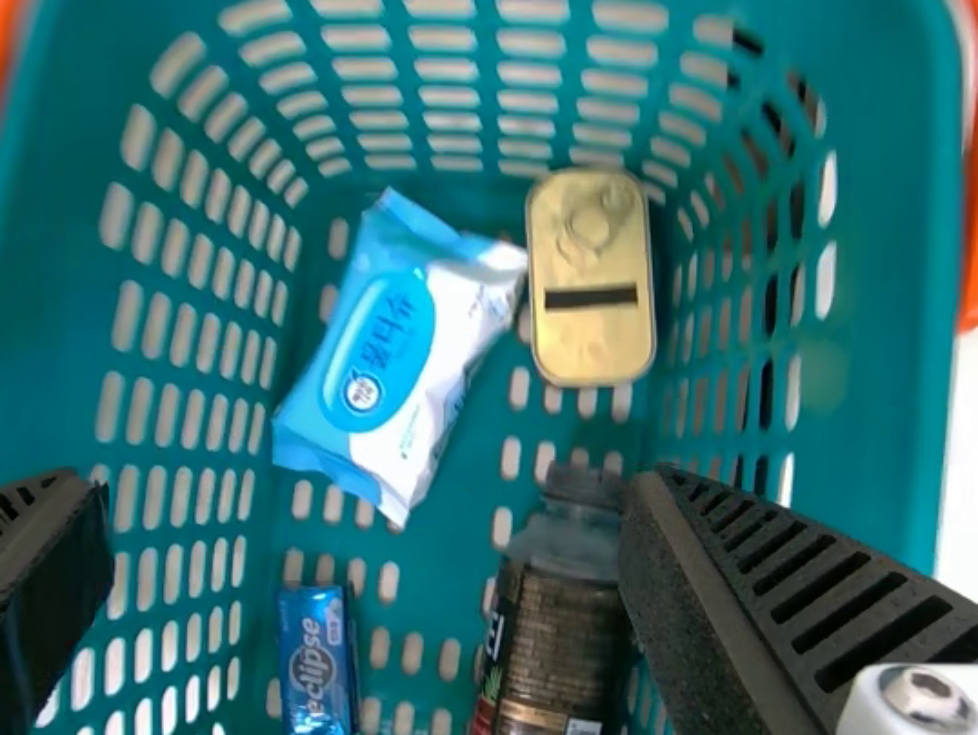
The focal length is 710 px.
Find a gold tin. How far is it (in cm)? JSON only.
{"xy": [591, 337], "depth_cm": 32.6}
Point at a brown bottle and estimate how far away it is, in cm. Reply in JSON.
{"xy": [548, 710], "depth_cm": 30.1}
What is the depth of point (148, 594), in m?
0.29
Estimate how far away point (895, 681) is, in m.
0.06
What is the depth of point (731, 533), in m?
0.10
